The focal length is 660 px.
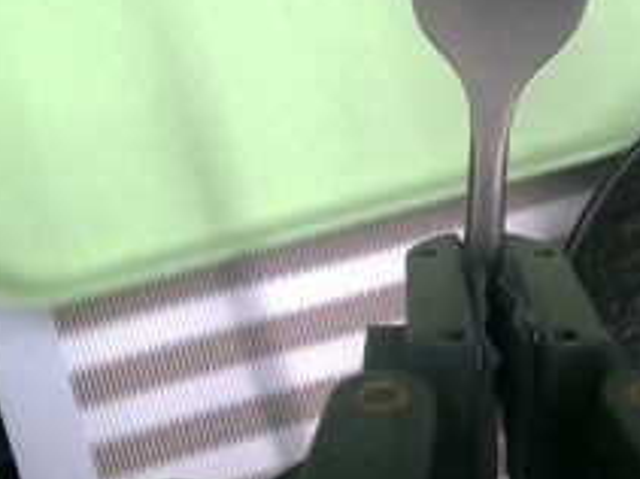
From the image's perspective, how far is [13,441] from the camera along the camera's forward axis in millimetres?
210

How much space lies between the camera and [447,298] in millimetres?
85

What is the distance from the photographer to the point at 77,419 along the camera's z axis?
0.209 metres

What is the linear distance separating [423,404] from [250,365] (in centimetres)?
14.4

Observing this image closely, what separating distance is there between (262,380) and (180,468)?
0.036 metres

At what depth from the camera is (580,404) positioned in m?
0.071

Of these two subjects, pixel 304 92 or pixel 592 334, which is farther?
pixel 304 92

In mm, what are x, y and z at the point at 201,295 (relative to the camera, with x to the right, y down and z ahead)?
(-35, 17, 208)

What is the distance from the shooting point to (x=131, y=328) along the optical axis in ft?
0.684

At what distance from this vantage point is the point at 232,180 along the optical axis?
20.6 cm

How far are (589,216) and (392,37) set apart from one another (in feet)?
0.268

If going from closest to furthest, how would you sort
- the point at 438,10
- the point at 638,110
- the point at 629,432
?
the point at 629,432
the point at 438,10
the point at 638,110

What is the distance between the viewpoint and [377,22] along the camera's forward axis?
0.672 feet

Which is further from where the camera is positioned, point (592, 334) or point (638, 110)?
point (638, 110)

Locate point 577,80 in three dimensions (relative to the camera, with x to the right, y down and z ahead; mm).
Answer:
(82, -51, 201)

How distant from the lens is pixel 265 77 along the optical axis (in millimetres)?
206

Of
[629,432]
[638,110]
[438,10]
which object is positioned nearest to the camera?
[629,432]

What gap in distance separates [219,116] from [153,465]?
4.23 inches

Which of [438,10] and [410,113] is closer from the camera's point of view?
[438,10]

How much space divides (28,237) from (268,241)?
0.229 feet

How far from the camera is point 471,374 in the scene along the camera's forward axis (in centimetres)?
7.4

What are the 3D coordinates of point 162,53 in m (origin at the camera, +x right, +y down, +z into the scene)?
(-0.046, -0.056, 0.208)

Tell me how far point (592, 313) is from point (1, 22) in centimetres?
19.6
